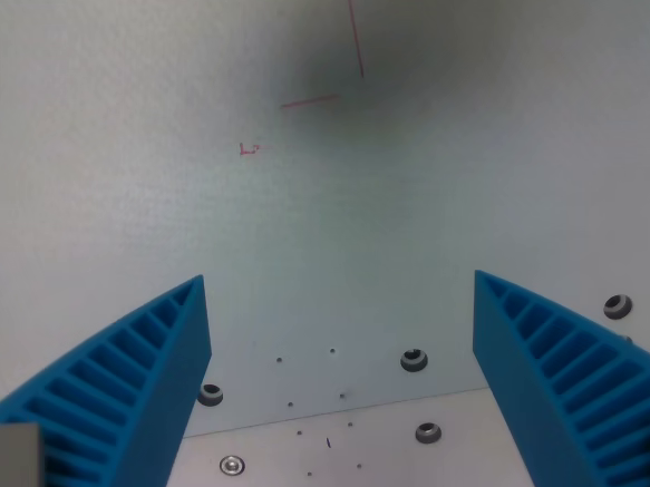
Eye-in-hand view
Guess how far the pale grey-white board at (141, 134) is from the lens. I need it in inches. Somewhere near 15.4 in.
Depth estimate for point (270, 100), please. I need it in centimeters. 38.4 cm or so.
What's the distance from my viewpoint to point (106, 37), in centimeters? Depth: 37.0 cm.
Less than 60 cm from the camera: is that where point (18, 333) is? yes
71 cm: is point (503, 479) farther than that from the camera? no
